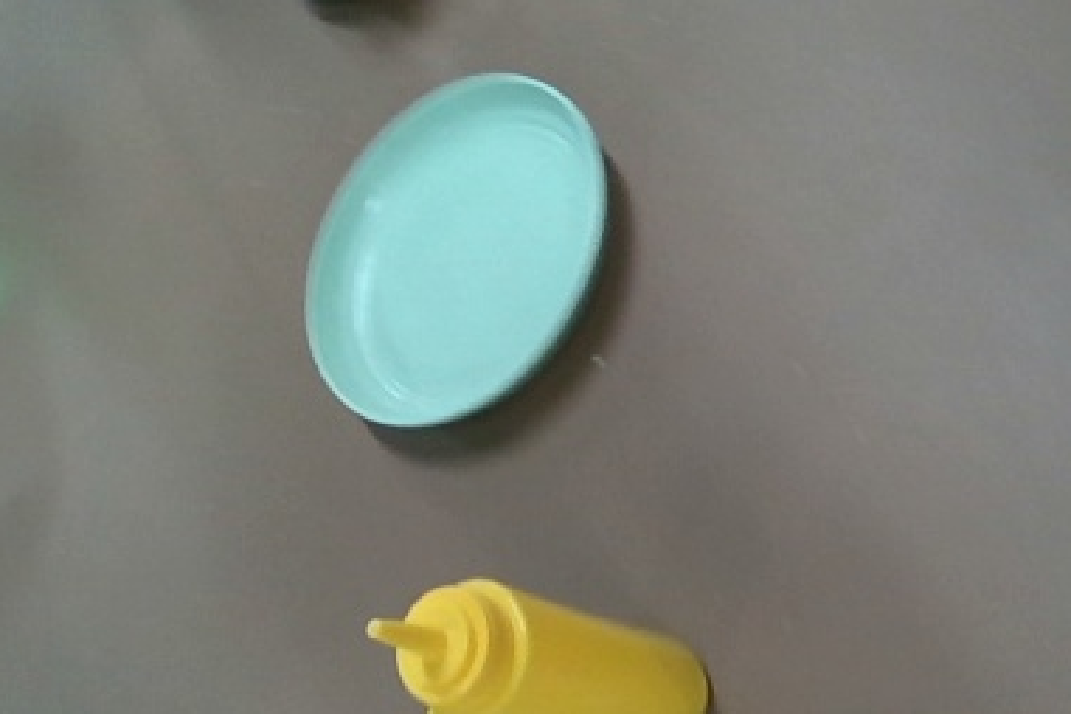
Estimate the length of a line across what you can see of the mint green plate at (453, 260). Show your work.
Real size ≈ 19.8 cm
Edge pixels: (359, 410), (556, 90)
Apparent size = √((556 − 359)² + (410 − 90)²) = 376 px
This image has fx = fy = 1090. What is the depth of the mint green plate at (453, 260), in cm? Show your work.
Depth = focal length × real size ÷ apparent size = 1090 × 19.8 ÷ 376 = 57.4 cm
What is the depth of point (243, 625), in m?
0.625
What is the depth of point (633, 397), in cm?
51.8
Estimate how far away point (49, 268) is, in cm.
84.6
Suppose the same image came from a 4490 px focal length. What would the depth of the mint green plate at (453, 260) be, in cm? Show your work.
Depth = focal length × real size ÷ apparent size = 4490 × 19.8 ÷ 376 = 236.4 cm
